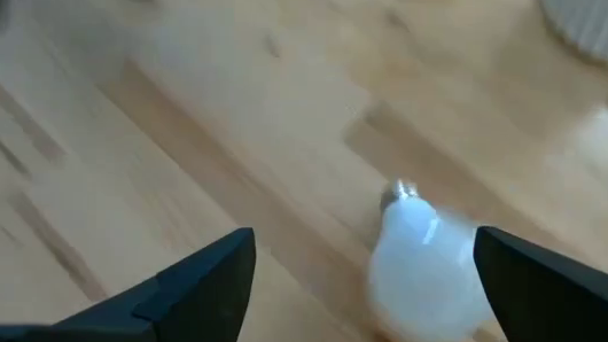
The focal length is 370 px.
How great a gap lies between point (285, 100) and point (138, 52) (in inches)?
4.66

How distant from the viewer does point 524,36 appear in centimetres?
29.4

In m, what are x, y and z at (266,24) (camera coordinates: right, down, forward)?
(-0.029, -0.116, 0.300)

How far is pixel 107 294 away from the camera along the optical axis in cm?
22.1

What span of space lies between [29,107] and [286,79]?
0.18 m

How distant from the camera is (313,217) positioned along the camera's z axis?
9.31 inches

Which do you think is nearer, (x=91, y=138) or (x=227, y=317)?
(x=227, y=317)

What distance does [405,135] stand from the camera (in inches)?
10.19

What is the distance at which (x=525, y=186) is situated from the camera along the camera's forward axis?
24.2 cm

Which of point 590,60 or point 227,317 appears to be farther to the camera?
point 590,60

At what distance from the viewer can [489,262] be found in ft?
0.31

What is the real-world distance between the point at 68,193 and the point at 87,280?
0.06m

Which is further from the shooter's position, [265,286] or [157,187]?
[157,187]

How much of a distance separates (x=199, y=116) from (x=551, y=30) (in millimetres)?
292

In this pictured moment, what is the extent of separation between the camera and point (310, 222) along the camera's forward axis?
23.6cm

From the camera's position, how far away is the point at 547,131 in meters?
0.26

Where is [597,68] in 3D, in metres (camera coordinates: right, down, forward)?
(0.234, -0.082, 0.281)
